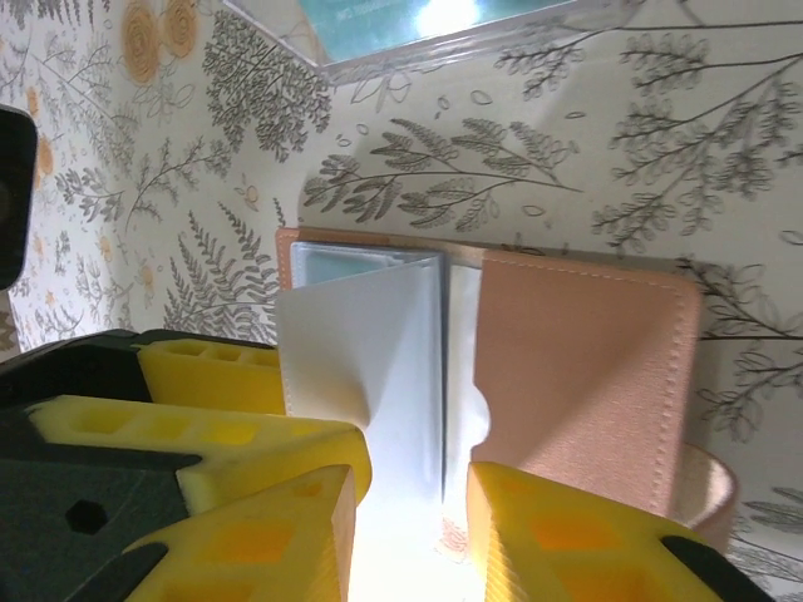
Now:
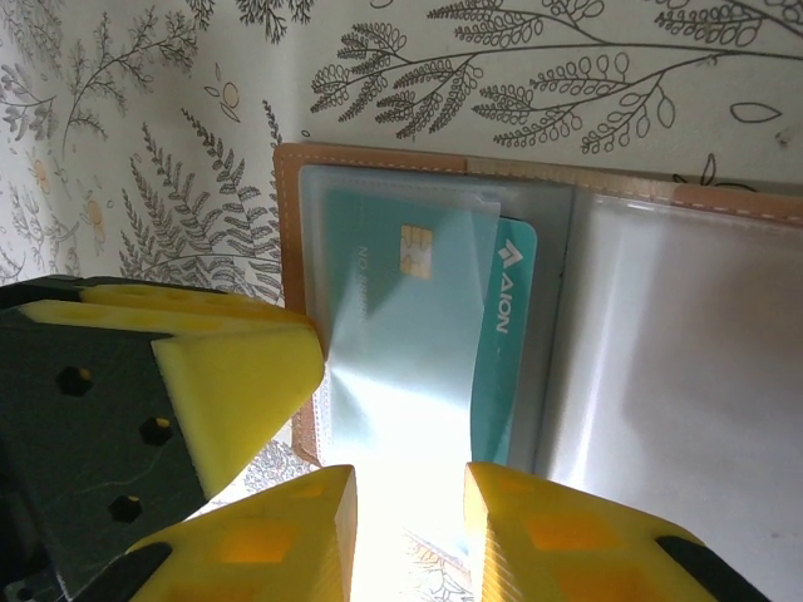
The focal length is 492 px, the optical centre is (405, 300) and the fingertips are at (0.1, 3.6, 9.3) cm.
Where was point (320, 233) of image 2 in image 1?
[305, 286]
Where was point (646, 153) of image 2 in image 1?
[487, 232]
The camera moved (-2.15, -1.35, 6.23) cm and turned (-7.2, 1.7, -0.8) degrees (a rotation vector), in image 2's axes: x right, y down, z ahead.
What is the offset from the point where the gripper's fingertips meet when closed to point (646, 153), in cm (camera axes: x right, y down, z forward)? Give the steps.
In image 1: (487, 232)
Lens distortion: small
Without the rotation = (487, 232) rotated by (7.2, -1.7, 0.8) degrees = (475, 169)
Parallax in x = 475 − 646 = -171 px
Pixels from centre = 475 − 405 = 70 px
Depth = (focal length × move right − pixels from centre × move ahead) / parallax = (492 × (-2.15) − 70 × 6.23) / (-171) = (-1057.8 − 436.1) / (-171) = -1493.9 / (-171) = 8.7 cm
Right of the camera = (x − centre x) × depth / focal length = (646 − 405) × 8.7 / 492 = 4.3 cm
Down from the camera = (y − centre y) × depth / focal length = (153 − 300) × 8.7 / 492 = -2.6 cm
From the fingertips = (right, down, depth) − fingertips = (4.3, -2.6, 8.7) − (0.1, 3.6, 9.3) = (4.2, -6.2, -0.6) cm
If I closed now, would that point be between the fingertips? no
